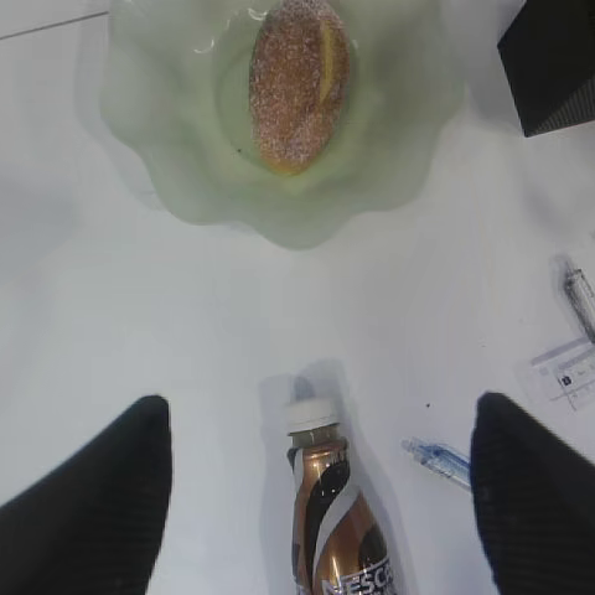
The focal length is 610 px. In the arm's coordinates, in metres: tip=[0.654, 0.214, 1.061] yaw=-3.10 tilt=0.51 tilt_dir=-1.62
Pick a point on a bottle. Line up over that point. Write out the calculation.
Bottle: at (334, 513)
Spot straight below the gripper: (294, 383)
Gap right in the image ≈ 0.022 m
Gap up in the image ≈ -0.070 m
Image right, in the arm's axes = (cos(yaw), sin(yaw)) = (cos(-3.10), sin(-3.10)) = (-0.999, -0.042)
Image up, in the arm's axes = (-sin(yaw), cos(yaw)) = (0.042, -0.999)
Move = gap right · image right + gap up · image up = 0.022 · (-0.999, -0.042) + (-0.070) · (0.042, -0.999) = (-0.025, 0.069) m
New position = tip + move = (0.654, 0.214) + (-0.025, 0.069) = (0.629, 0.283) m
Distance to move = √((-0.025)² + 0.069²) = 0.073 m
Lined up before moving (within 0.02 m)? 0.073 ≥ 0.02, so no
